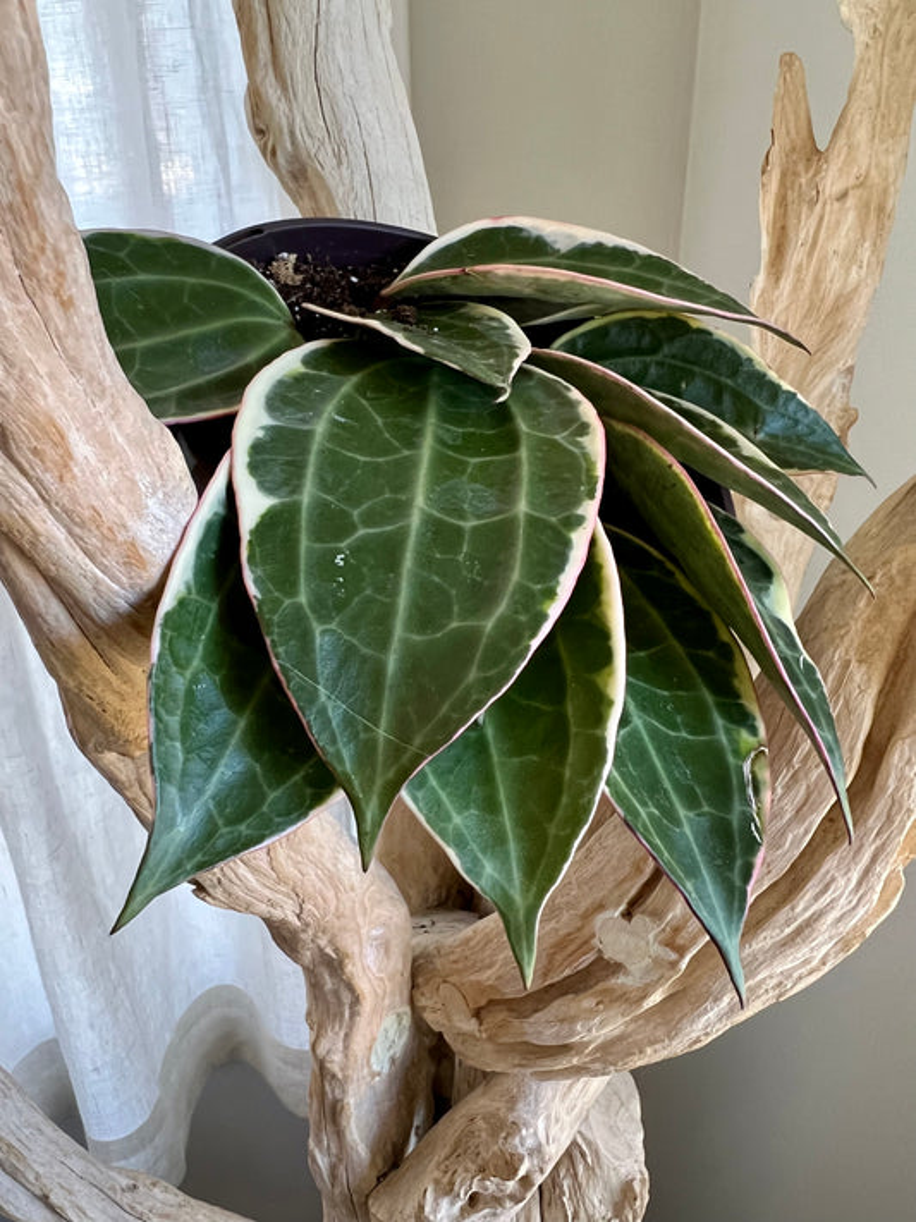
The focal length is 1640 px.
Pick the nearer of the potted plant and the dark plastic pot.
The potted plant
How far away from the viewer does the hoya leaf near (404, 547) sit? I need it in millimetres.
469 mm
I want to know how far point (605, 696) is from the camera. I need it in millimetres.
484 mm
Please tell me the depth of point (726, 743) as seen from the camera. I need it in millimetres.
533 mm
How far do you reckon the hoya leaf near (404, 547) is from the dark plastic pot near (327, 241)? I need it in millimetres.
224 mm
